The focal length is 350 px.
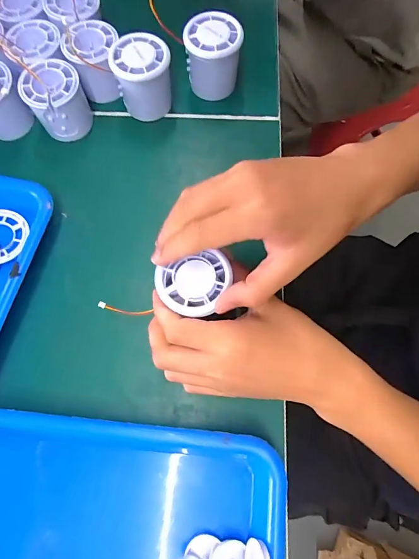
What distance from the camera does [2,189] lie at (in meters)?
0.330

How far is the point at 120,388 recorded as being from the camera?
309mm

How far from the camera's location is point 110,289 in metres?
0.337

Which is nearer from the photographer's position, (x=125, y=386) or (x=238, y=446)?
(x=238, y=446)

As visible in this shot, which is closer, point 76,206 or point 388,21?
point 76,206

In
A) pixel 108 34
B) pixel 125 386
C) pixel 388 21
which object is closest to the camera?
pixel 125 386

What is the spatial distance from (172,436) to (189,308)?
0.320 ft

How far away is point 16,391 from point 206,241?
21.3 centimetres

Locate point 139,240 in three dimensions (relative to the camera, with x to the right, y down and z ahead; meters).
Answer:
(-0.070, -0.039, 0.349)

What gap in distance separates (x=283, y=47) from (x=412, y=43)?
20.9cm

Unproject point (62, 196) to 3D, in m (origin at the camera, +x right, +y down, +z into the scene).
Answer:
(-0.147, -0.083, 0.351)

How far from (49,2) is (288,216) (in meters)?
0.348

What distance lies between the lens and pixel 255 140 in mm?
376

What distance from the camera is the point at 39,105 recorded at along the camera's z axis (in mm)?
321

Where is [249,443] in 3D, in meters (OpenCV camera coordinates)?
(0.030, 0.122, 0.261)

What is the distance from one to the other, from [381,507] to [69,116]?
0.564 m

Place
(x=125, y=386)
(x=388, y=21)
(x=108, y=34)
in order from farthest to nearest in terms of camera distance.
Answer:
(x=388, y=21), (x=108, y=34), (x=125, y=386)

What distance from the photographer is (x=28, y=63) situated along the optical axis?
0.334 m

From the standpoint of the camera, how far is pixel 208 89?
0.373 metres

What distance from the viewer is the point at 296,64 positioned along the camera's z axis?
0.639 meters

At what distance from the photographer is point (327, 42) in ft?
2.095

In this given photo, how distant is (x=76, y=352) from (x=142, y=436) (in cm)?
10.4

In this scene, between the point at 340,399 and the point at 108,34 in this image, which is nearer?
the point at 340,399
